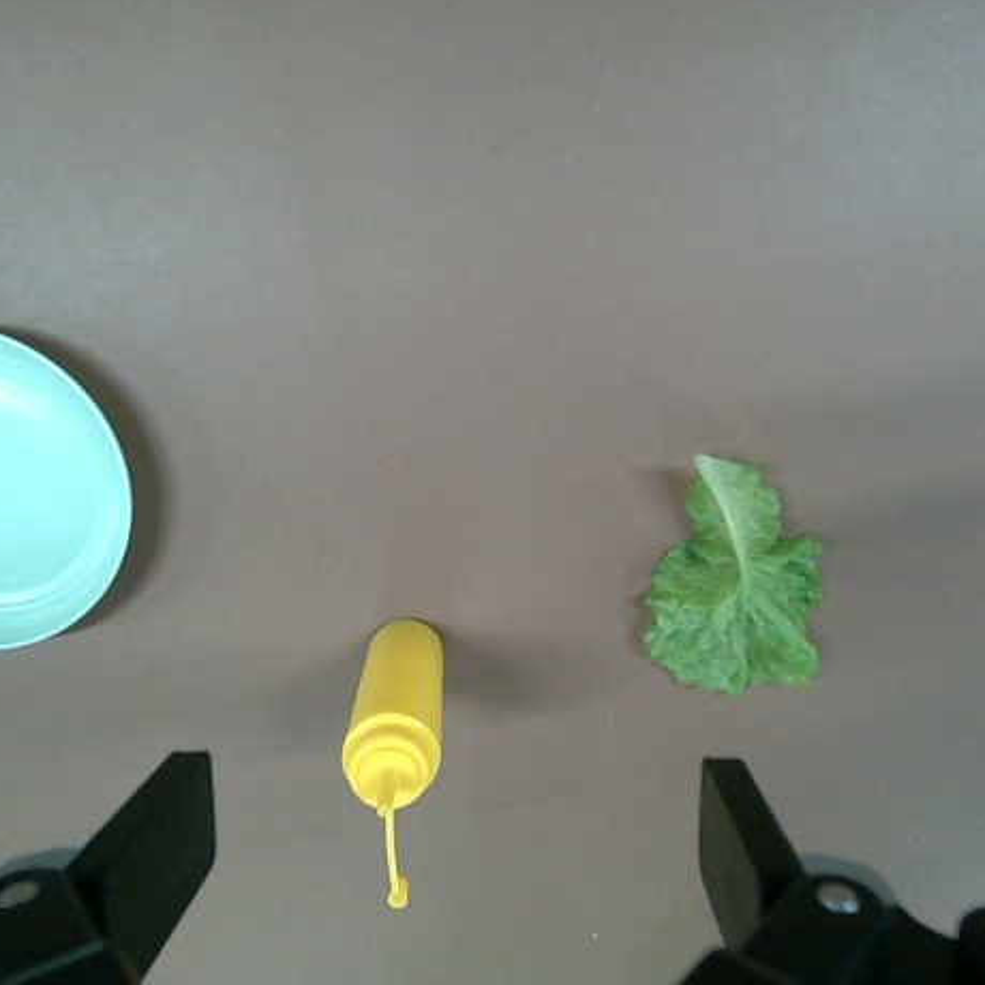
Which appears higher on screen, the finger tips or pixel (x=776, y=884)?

The finger tips.

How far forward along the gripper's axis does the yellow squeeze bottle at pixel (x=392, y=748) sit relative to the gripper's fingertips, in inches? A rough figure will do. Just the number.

9

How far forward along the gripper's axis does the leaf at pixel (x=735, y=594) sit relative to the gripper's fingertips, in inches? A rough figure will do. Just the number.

13

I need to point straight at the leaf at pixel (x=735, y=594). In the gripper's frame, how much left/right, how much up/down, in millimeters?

146 to the right and 53 down

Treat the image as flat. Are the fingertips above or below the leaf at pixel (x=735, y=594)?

Below.

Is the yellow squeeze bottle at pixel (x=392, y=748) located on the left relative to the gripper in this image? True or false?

True.

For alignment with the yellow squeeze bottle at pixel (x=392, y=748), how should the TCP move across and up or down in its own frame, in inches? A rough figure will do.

2 to the left and 4 down

